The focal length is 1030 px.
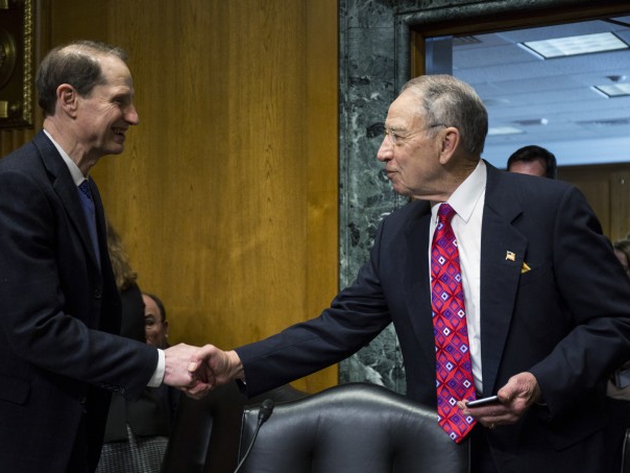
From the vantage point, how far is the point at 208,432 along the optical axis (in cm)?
324

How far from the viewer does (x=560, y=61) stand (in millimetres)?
9455

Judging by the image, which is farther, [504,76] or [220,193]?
[504,76]

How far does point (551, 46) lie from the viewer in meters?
8.78

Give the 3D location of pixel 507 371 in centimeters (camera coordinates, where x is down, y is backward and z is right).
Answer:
(33, -255, 48)

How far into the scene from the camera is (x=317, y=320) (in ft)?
10.2

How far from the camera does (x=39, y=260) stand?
2.46 m

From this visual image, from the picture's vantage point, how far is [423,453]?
2.44 meters

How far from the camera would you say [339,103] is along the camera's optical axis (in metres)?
4.52

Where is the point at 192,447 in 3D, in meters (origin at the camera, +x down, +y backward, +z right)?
(0.66, -3.22, -0.39)

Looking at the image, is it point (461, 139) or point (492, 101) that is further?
point (492, 101)

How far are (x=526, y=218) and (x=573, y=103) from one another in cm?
945

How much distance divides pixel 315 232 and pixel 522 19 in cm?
126

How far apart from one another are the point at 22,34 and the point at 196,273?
158 centimetres

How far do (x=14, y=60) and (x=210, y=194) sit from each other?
134cm

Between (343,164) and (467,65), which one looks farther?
(467,65)

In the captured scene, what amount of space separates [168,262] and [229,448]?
6.31 ft

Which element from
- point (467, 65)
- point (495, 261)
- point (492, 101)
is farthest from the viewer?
point (492, 101)

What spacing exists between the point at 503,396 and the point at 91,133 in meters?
1.31

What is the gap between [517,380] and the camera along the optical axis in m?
2.37

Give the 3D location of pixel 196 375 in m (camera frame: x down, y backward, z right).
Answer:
(0.39, -2.89, -0.33)

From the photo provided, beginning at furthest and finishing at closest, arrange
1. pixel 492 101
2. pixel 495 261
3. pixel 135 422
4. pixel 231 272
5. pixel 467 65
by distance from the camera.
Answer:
1. pixel 492 101
2. pixel 467 65
3. pixel 231 272
4. pixel 135 422
5. pixel 495 261

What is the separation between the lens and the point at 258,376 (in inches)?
118
